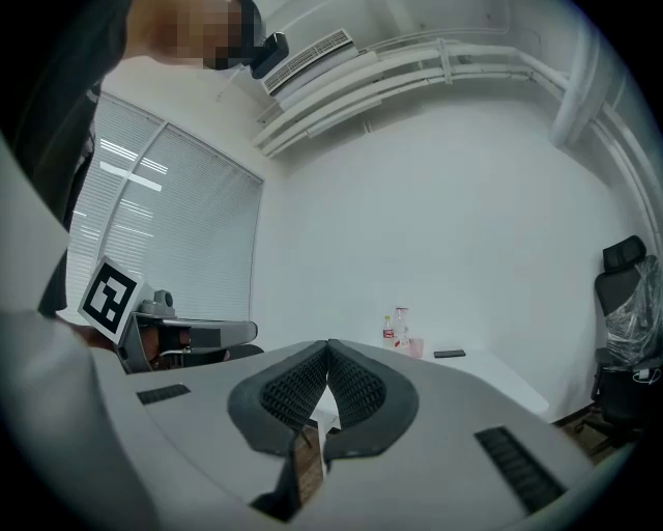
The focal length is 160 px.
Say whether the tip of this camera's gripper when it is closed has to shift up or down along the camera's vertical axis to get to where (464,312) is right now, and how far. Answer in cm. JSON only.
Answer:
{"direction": "down", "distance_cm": 22.3}

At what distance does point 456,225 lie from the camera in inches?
31.53

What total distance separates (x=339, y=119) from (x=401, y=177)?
0.963 m

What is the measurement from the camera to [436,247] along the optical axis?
2.773 feet

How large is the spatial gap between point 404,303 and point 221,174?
5.935 ft

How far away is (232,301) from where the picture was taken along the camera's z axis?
1145 mm

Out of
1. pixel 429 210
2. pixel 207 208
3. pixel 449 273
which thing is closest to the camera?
pixel 449 273

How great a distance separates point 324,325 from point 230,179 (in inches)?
60.75

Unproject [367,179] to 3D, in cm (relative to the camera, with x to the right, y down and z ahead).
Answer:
(31.0, -69.6, 120.0)

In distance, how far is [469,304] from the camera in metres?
0.688

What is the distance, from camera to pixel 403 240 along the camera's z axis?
0.961 m

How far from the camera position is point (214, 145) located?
1.046 m

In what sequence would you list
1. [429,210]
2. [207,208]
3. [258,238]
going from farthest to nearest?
[258,238], [207,208], [429,210]

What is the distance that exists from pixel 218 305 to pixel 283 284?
58.6 centimetres

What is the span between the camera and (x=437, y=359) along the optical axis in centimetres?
66.2

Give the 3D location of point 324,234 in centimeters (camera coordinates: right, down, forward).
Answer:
(-4.5, -23.9, 130.2)

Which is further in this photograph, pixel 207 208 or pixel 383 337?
pixel 207 208

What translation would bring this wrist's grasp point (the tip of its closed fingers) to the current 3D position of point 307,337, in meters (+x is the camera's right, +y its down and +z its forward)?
(-0.175, 0.538, 1.063)

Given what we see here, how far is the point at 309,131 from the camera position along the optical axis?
1.349m

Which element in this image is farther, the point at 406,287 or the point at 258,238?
the point at 258,238

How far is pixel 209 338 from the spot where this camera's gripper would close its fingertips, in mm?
101

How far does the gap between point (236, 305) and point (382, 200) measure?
1427mm

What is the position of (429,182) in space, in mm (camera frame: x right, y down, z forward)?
(705, -577, 930)

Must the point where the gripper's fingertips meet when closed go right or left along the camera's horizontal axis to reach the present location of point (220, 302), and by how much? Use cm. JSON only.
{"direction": "left", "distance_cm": 85.0}

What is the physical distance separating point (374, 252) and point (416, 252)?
0.913 feet

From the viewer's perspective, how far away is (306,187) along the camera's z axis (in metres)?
1.575
